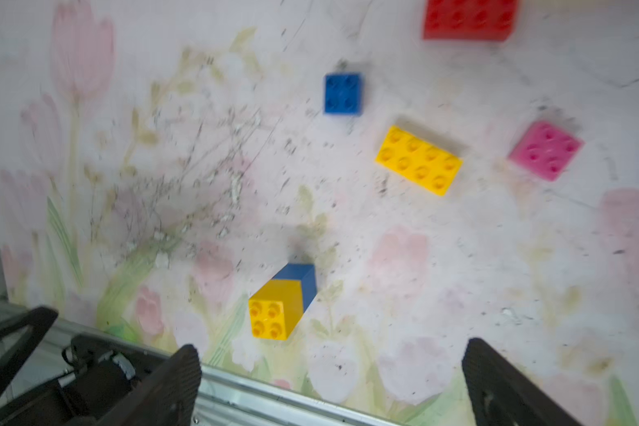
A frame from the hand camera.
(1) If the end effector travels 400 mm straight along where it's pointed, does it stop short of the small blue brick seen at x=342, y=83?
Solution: No
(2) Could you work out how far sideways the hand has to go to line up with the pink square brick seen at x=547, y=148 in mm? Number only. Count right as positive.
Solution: 158
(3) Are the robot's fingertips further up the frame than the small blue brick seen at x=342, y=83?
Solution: No
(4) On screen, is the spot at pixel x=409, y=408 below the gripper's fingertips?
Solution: Yes
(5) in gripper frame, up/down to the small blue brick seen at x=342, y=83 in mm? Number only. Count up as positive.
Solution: 66
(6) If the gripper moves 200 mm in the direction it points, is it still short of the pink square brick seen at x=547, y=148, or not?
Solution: No
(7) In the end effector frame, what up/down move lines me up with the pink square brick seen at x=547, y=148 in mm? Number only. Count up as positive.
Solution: 30
